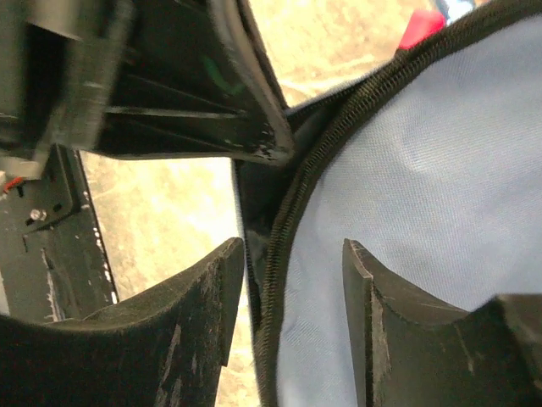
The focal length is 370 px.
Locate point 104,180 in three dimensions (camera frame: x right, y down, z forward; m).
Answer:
(-0.160, -0.023, 0.372)

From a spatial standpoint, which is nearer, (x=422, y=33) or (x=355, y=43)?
(x=422, y=33)

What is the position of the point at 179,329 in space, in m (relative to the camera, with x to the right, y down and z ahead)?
(-0.019, 0.026, 0.077)

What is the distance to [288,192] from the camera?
0.549 ft

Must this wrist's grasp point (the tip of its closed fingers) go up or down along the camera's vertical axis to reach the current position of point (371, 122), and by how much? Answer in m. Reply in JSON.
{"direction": "up", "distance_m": 0.053}

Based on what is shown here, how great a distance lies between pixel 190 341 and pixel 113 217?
310 mm

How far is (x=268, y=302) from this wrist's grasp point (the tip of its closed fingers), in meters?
0.033

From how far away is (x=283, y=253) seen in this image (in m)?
0.165

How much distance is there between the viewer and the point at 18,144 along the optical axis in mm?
101

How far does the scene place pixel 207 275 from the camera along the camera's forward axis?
10.3cm

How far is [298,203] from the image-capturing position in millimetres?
164

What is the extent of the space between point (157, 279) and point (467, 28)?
304 mm

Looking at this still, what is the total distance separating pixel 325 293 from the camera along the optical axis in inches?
6.90

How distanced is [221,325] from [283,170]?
0.077m

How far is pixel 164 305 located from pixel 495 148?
0.513 ft

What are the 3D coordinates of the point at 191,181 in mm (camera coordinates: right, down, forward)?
(-70, -20, 340)

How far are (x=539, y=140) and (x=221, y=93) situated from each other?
0.483 feet

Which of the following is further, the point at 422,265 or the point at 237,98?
the point at 422,265

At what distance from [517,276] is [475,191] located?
2.17 inches

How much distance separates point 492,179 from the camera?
0.535 feet

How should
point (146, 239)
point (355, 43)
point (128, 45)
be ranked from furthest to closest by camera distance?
1. point (146, 239)
2. point (355, 43)
3. point (128, 45)

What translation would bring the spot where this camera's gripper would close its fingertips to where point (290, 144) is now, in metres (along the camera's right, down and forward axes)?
(-0.001, -0.042, 0.003)

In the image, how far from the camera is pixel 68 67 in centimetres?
9.9

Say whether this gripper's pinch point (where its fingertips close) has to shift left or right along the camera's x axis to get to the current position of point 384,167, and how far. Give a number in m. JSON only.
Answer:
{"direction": "right", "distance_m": 0.042}

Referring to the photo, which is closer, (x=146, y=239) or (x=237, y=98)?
(x=237, y=98)

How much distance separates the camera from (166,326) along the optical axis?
71mm

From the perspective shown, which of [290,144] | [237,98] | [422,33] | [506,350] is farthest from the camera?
[422,33]
